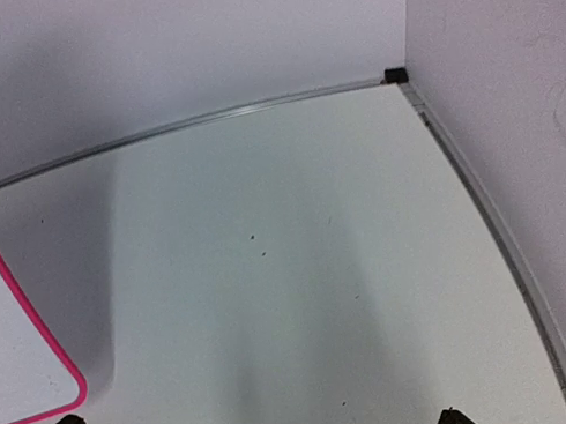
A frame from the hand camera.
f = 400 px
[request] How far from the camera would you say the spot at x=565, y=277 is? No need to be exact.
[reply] About 0.25 metres from the camera.
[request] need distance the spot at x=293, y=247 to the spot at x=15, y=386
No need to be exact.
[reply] I'd say 0.26 metres.
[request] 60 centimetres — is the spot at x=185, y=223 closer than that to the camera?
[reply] yes
